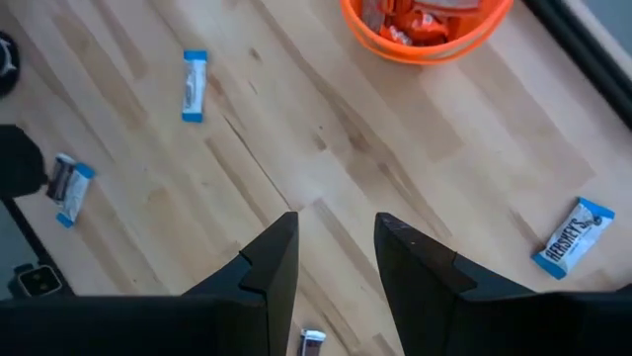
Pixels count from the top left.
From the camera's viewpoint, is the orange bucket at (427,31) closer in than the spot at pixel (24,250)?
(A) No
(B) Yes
(B)
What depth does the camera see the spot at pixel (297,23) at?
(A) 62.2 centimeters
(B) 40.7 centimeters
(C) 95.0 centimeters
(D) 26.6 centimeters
(B)
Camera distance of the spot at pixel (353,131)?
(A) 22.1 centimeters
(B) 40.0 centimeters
(B)
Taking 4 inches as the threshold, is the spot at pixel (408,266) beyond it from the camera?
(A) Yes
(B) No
(B)
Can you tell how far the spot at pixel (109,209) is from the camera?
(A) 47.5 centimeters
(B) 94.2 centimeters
(A)
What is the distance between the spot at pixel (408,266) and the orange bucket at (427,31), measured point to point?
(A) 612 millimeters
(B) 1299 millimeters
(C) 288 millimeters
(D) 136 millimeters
(C)
